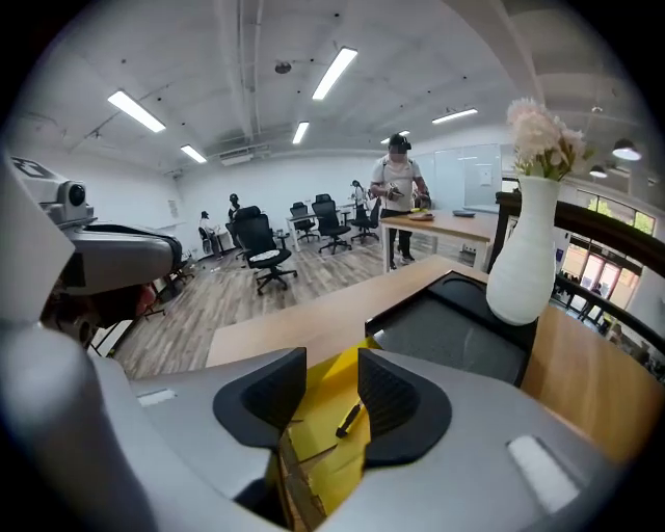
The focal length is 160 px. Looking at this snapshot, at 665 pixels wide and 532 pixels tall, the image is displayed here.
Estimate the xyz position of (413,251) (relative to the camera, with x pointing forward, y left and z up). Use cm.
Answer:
(262.1, -143.7, 31.6)

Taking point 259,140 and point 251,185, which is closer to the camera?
point 259,140

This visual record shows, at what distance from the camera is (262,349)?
0.962 feet

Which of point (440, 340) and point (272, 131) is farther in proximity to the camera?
point (272, 131)

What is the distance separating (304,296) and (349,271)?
2.569 feet

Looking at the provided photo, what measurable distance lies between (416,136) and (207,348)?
7301 mm

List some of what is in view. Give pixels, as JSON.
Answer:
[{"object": "slim dark utility knife", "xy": [347, 420]}, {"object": "box", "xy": [317, 446]}]

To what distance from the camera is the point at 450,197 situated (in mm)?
3912

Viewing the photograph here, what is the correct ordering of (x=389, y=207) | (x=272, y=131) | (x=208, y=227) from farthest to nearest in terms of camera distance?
(x=208, y=227)
(x=272, y=131)
(x=389, y=207)

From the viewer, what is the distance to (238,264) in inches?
136.02

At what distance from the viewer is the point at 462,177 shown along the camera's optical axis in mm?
3346

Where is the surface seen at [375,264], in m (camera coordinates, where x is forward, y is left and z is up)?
(2.393, -0.670, 0.081)

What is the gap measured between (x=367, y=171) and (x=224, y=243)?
5811 millimetres

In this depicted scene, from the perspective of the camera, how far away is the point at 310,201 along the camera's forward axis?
5103 mm

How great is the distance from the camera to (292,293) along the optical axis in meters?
1.977

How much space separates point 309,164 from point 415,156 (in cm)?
370.4

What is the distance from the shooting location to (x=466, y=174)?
3.231 meters

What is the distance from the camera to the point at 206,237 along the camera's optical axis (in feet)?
13.296
